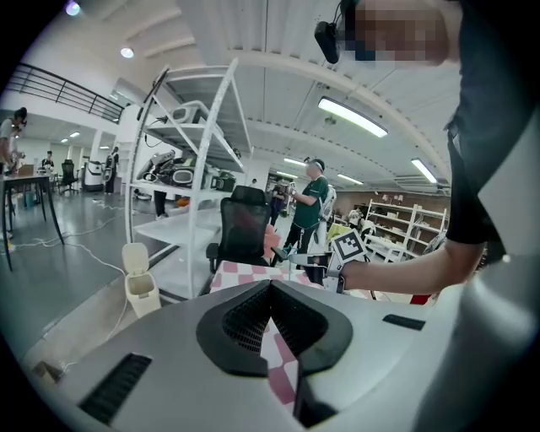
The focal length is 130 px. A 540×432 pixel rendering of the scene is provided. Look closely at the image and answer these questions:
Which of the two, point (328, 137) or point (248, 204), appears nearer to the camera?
point (248, 204)

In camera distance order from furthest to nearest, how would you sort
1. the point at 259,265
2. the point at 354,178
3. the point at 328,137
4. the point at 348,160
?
the point at 354,178
the point at 348,160
the point at 328,137
the point at 259,265

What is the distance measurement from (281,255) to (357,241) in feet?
2.813

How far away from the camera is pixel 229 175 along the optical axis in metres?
1.623

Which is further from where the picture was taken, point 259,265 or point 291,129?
point 291,129

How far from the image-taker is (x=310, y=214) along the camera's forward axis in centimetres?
158.4

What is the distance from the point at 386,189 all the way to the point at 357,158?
1997mm

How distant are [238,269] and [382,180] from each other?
17.887 feet

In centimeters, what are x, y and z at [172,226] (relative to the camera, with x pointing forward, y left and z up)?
(101.3, 88.9, -8.8)

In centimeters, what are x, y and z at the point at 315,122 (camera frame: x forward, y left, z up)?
(232.5, -101.1, 206.6)

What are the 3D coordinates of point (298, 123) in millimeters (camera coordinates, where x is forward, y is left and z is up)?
(2551, -687, 2188)

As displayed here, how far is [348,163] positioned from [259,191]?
3.880 metres

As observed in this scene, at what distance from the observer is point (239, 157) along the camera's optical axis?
74.32 inches

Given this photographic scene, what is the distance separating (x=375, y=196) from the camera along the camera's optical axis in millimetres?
4036

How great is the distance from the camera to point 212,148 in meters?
1.029

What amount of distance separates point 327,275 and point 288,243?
169.8 cm

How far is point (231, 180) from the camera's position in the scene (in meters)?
1.655

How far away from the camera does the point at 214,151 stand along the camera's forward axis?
3.749 ft

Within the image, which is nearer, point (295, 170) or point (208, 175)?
point (208, 175)

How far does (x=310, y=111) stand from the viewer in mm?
2018

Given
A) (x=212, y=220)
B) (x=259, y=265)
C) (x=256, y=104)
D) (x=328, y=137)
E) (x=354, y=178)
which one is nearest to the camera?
(x=259, y=265)

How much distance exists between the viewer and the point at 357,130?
2.026 metres

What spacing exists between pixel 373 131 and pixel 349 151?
5.692 ft
